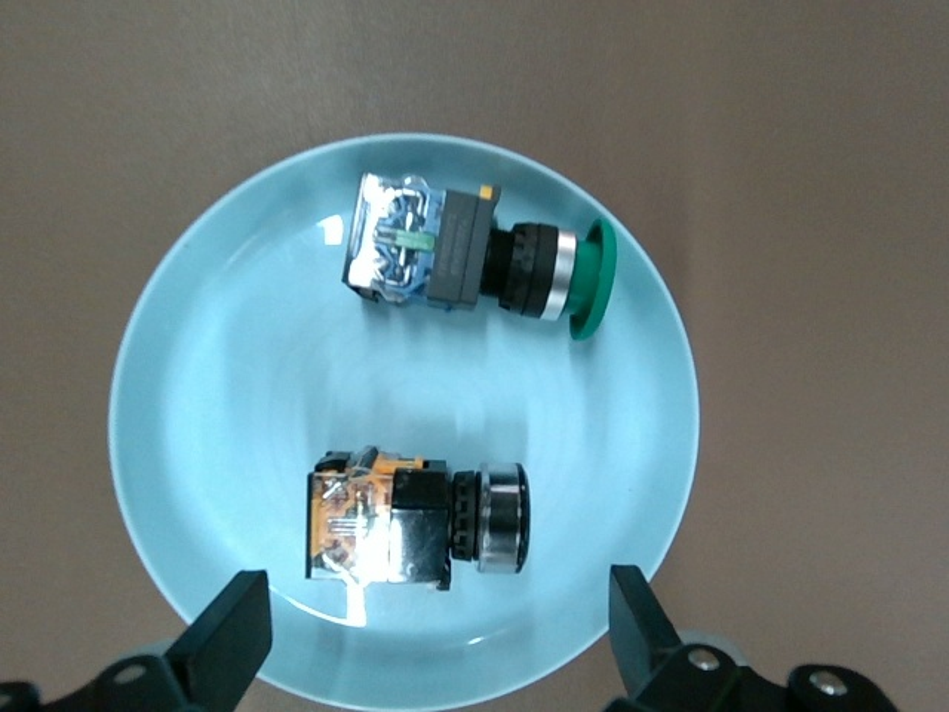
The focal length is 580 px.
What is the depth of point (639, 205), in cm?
20.3
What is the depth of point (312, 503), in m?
0.17
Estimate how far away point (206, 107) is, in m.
0.18
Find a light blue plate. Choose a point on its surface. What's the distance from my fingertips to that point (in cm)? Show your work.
Where the fingertips would meet: at (443, 579), depth ≈ 16.4 cm
Light blue plate: at (258, 367), depth ≈ 18.9 cm
Ahead = object depth − fingertip depth = 18.9 − 16.4 = 2.5 cm
Right of the fingertips ≈ -6.2 cm
Down from the fingertips ≈ -6.1 cm
Total distance = √(ahead² + right² + down²) = √(2.5² + (-6.2)² + (-6.1)²) = 9.0 cm
